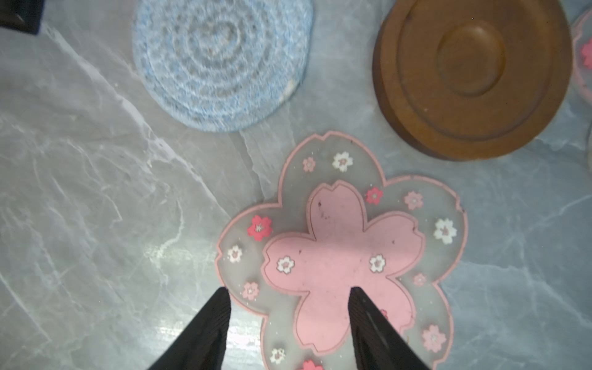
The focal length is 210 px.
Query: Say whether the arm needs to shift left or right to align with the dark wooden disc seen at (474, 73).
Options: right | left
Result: right
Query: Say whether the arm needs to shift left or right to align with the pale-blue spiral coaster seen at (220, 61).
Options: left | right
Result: left
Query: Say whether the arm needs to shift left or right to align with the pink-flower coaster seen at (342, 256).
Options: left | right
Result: right
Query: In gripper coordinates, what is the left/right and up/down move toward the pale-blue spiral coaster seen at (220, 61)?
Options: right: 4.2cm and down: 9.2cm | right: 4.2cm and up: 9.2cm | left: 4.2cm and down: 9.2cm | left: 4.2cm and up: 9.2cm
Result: left: 4.2cm and up: 9.2cm
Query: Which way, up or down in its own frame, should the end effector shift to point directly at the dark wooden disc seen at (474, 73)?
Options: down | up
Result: up
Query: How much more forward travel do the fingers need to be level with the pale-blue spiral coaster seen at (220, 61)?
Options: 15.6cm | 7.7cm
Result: 7.7cm
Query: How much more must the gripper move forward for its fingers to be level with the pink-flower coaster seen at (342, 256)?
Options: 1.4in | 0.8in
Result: 1.4in
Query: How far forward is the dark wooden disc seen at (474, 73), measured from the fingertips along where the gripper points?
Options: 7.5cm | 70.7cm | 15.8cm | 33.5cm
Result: 7.5cm
